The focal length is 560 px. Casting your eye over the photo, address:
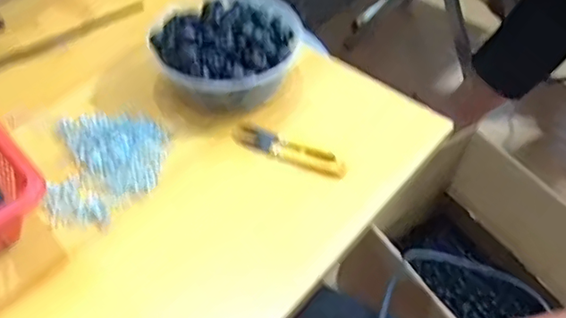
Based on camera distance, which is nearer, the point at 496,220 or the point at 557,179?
the point at 496,220

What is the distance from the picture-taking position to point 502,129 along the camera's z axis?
121.7 cm

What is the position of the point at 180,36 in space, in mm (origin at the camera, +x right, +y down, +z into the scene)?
(-92, -110, 505)

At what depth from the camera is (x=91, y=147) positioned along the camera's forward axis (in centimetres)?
49.4

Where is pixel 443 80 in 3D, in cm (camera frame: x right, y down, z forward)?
(44.7, -21.9, 156.2)

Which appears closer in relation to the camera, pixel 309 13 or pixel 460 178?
pixel 460 178

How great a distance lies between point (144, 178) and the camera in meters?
0.478

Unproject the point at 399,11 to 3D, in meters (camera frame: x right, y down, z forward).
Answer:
(0.303, -0.386, 1.460)

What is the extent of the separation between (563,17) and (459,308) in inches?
28.01

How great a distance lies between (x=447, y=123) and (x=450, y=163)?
0.413 metres

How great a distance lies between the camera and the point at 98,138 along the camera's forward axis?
49.8cm

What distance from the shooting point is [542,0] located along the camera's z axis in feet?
3.995

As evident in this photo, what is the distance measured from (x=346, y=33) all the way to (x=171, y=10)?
0.817 meters

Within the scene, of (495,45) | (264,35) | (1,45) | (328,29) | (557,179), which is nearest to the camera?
(264,35)

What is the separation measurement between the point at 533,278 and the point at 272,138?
59.2cm

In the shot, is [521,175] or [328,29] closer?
[521,175]

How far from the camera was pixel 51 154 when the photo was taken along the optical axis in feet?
1.633

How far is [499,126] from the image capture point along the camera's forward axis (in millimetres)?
1216

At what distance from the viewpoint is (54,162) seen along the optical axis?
49.5 cm

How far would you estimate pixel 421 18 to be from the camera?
1447 millimetres

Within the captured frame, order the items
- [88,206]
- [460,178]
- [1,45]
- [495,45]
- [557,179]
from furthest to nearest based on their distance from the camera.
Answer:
[495,45] → [557,179] → [460,178] → [1,45] → [88,206]

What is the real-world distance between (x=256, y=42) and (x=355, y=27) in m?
0.817

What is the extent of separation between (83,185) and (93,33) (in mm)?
220
